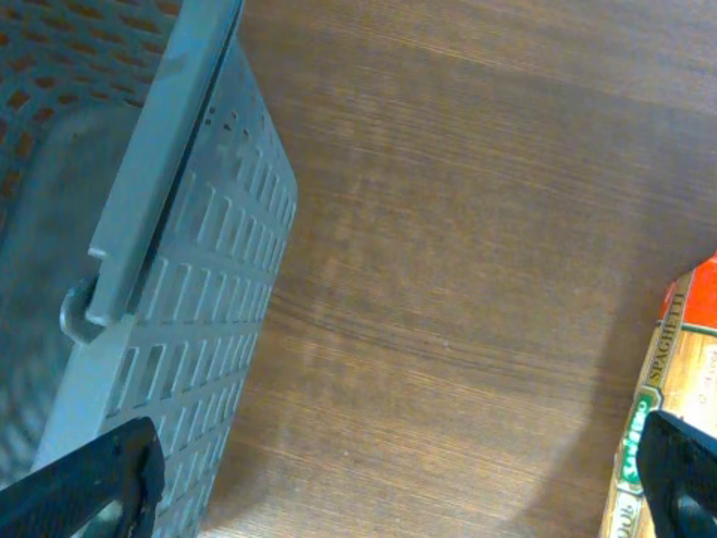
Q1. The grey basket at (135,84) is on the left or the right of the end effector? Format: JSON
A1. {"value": "left"}

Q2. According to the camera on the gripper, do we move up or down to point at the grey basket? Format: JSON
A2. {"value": "up"}

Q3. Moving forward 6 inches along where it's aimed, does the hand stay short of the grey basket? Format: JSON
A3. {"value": true}

